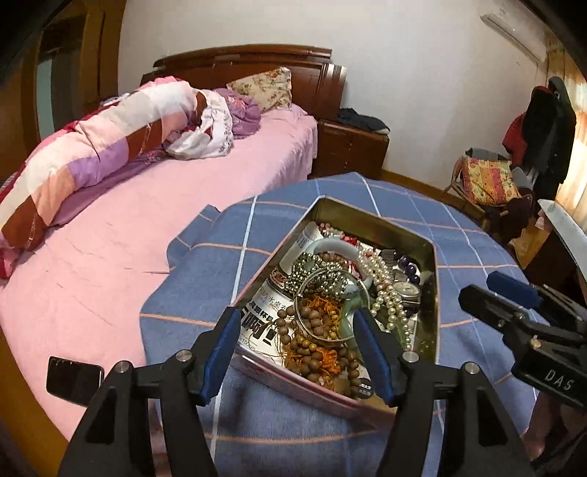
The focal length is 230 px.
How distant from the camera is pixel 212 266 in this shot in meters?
0.207

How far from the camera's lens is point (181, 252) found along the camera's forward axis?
0.384m

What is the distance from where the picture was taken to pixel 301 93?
1.385 meters

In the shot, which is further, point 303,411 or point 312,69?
point 312,69

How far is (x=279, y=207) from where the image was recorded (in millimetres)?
290

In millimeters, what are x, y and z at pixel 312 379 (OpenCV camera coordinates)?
(11, 87, 138)

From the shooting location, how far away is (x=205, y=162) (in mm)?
713

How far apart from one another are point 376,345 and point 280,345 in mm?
97

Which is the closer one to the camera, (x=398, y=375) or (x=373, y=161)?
(x=398, y=375)

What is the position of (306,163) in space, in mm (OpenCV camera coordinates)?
(61, -512, 1220)

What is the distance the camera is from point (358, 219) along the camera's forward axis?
0.255 m

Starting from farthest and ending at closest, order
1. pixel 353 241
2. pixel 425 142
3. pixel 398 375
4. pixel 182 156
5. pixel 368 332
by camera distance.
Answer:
1. pixel 425 142
2. pixel 182 156
3. pixel 353 241
4. pixel 368 332
5. pixel 398 375

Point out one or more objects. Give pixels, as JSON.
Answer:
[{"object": "dark phone", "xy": [74, 375]}, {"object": "silver bangle", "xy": [323, 312]}]

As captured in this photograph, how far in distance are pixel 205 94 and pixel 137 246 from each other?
2.799ft

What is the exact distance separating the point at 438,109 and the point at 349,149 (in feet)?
3.232

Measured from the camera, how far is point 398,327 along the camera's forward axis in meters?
0.176

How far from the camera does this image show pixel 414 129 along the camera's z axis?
61.76 inches

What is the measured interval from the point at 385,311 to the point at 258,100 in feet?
5.096
